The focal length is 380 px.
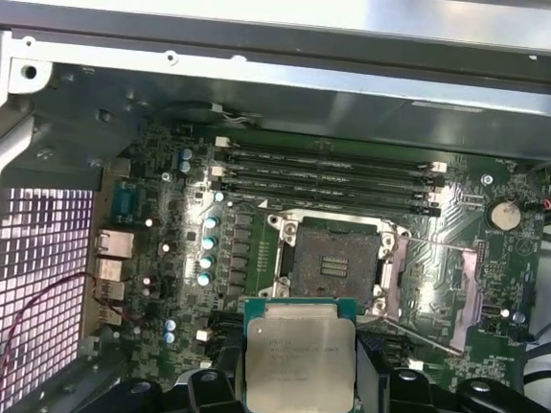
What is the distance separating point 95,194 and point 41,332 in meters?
0.088

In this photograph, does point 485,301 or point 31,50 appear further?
point 485,301

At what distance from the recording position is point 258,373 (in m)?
0.149

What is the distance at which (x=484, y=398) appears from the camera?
0.100 meters

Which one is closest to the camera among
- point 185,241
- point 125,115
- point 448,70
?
point 448,70

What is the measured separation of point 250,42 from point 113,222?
0.194 meters

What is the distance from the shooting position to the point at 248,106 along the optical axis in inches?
8.87

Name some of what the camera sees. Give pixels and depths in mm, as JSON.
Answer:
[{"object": "socket", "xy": [333, 265], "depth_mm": 273}, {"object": "round coin battery", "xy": [506, 215], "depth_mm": 263}]

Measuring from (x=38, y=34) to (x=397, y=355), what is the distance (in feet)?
0.905

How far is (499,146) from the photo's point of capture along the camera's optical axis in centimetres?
23.2

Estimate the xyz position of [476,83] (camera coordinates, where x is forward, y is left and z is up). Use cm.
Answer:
(12.2, -6.6, 4.0)

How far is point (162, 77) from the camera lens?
136 mm

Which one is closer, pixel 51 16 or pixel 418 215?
pixel 51 16

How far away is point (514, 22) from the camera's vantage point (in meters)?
0.287

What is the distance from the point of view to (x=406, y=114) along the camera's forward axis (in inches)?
7.42

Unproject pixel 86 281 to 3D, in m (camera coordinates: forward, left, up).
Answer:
(0.250, 0.124, -0.049)

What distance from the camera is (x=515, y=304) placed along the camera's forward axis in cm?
27.0
